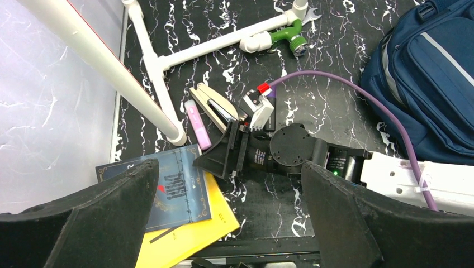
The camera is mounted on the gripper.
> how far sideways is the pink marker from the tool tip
0.090 meters left.
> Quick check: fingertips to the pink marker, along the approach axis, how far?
0.310 meters.
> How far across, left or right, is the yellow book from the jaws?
0.115 meters left.
